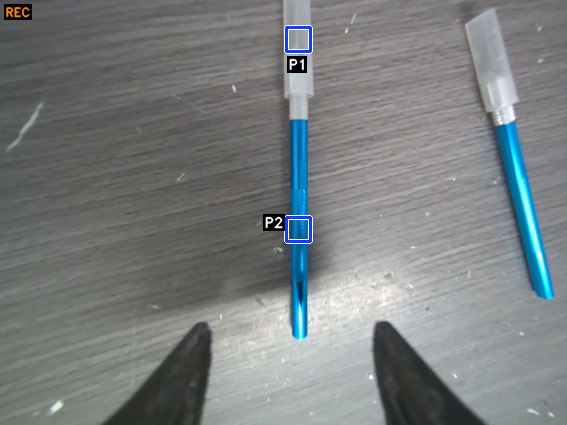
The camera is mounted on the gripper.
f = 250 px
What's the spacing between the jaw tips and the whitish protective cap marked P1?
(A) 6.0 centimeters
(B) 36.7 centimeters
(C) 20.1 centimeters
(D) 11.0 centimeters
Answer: (D) 11.0 centimeters
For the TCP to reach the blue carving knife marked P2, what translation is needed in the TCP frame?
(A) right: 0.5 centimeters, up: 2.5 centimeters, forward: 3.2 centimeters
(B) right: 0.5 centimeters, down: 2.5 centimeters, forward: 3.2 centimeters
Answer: (A) right: 0.5 centimeters, up: 2.5 centimeters, forward: 3.2 centimeters
